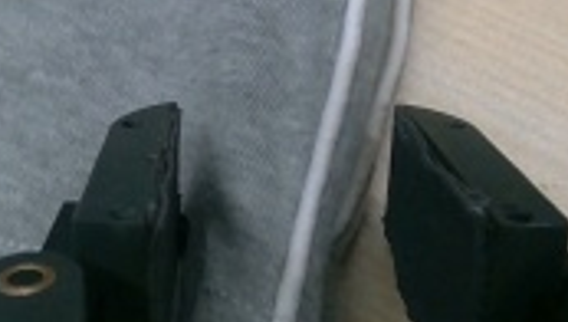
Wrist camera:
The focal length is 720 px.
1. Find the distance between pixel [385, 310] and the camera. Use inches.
Approx. 3.7in
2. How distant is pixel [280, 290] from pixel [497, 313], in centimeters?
Approx. 2.8cm
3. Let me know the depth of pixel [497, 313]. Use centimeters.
Approx. 7.2cm
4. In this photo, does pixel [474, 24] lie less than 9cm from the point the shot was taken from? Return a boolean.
False
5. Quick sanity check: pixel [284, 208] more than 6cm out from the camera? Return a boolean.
True
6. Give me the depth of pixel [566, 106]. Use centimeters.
Approx. 11.9cm
